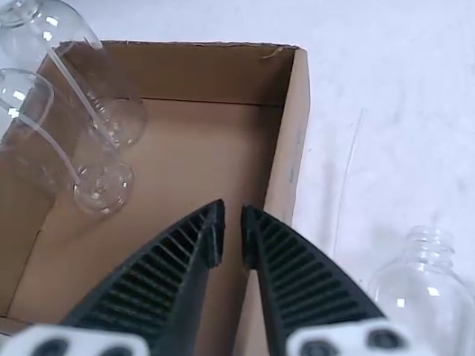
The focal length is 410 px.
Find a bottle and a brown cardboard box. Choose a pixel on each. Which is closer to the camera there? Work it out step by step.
Bottle: pixel (44, 33), depth ~ 21.5 cm
Brown cardboard box: pixel (228, 104), depth ~ 31.7 cm
Comparison: 21.5 < 31.7
Answer: bottle
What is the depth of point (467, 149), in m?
0.28
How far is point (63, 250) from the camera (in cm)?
28.3
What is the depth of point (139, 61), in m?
0.29
